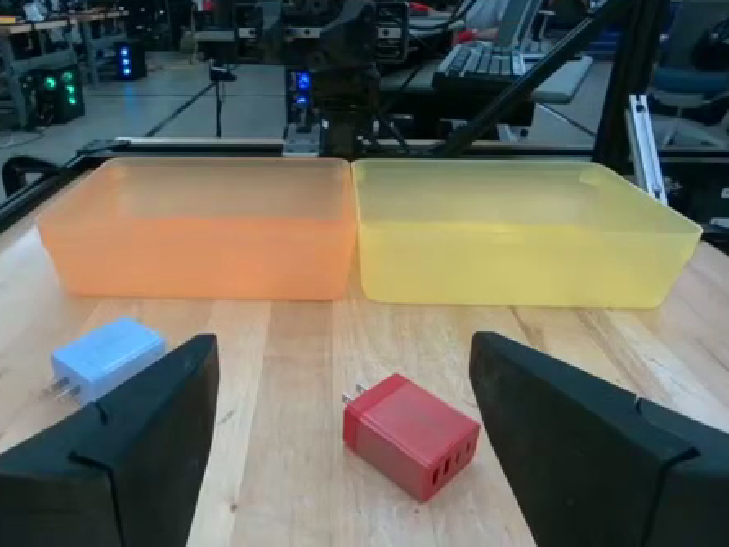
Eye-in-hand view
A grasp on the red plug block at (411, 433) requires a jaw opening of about 59 mm.
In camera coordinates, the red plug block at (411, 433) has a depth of 262 mm.
